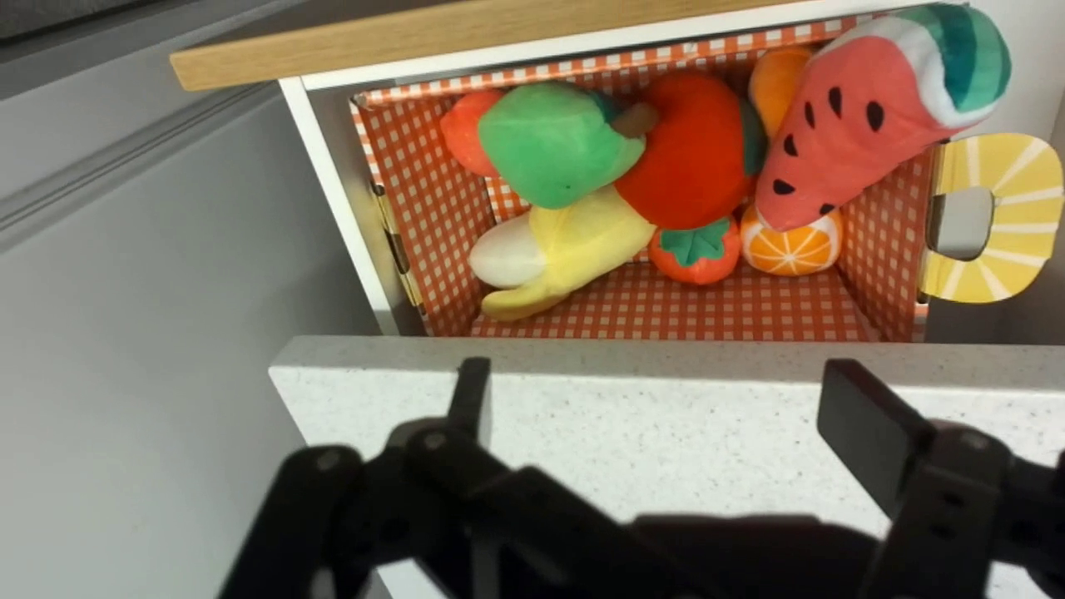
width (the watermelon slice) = 5 centimetres
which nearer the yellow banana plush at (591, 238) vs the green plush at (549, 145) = The green plush
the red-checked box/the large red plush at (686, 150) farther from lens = The red-checked box
